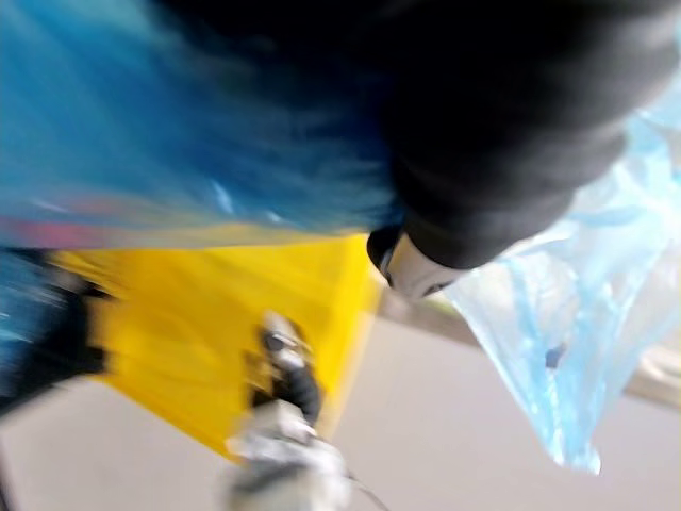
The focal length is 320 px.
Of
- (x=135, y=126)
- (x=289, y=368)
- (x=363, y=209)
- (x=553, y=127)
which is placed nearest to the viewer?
(x=553, y=127)

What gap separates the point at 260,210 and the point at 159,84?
3.9 cm

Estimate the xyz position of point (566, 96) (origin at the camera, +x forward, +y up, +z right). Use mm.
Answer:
(43, 22, 29)

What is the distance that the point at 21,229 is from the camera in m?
0.099

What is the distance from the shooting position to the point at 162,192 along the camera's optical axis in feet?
0.295

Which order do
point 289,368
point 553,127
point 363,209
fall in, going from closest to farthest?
point 553,127 → point 363,209 → point 289,368

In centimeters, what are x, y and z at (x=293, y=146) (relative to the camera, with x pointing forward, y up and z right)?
(7.8, 2.9, -1.4)

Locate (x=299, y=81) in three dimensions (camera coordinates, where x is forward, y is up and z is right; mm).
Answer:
(63, 36, -10)

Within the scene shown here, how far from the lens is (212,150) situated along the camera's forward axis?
7.9 centimetres

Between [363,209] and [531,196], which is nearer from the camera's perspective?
[531,196]

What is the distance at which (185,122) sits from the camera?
2.79 inches

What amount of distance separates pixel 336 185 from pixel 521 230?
0.153 feet

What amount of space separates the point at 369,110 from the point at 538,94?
3.3 centimetres

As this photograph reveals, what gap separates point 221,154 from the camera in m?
0.080

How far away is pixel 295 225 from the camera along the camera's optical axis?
0.101m

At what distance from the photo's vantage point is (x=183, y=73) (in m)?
0.062

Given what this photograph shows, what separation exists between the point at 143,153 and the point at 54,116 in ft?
0.054

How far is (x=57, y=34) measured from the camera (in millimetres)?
52

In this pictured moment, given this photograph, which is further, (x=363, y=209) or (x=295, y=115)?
(x=363, y=209)

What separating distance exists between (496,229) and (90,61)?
0.082 metres

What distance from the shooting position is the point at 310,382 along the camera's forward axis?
0.240 metres

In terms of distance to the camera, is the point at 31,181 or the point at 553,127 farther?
the point at 31,181

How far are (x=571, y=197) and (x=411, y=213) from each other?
0.031 metres
